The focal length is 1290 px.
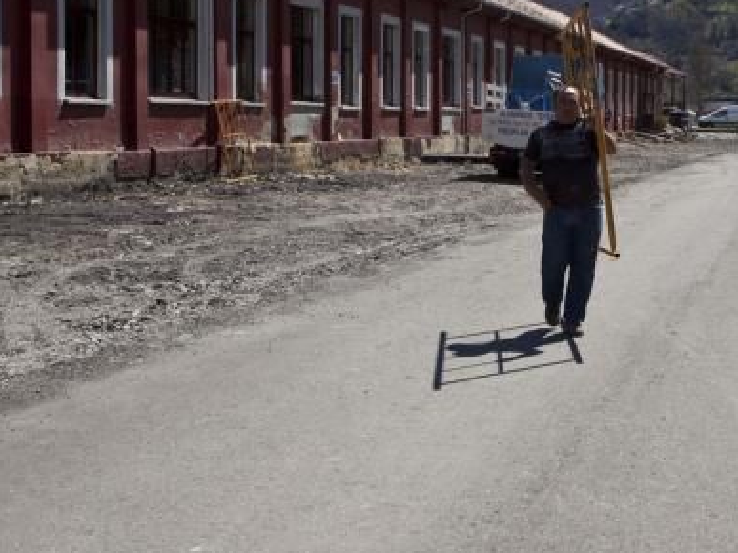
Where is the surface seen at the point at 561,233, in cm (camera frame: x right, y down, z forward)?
(138, -31, 921)

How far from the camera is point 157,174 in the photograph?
2249 cm

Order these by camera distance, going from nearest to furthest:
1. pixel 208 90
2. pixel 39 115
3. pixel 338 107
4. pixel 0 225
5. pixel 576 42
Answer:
1. pixel 576 42
2. pixel 0 225
3. pixel 39 115
4. pixel 208 90
5. pixel 338 107

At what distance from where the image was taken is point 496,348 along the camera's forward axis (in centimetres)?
873

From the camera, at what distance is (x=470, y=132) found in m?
39.4

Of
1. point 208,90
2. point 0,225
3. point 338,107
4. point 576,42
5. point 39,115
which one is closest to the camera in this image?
point 576,42

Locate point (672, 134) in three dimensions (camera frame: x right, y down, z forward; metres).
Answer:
(16.66, -7.76, 69.29)

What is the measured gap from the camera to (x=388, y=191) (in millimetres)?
23578

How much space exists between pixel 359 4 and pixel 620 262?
765 inches

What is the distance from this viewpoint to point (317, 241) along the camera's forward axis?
15509 mm

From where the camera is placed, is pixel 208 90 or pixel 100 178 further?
pixel 208 90

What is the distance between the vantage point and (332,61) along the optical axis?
97.6ft

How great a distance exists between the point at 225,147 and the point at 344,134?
652 cm

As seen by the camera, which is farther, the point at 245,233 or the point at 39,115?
the point at 39,115

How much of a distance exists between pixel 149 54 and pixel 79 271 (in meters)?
11.3

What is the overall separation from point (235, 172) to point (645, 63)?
142ft

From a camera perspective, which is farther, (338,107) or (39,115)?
(338,107)

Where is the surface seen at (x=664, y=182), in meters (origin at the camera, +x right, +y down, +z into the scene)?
(7.14, -2.25, 30.57)

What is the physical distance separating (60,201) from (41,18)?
9.72 ft

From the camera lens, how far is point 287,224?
1728cm

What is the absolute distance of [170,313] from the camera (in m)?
10.4

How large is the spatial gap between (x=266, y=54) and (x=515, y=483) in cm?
2221

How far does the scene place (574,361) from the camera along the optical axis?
8.20 m
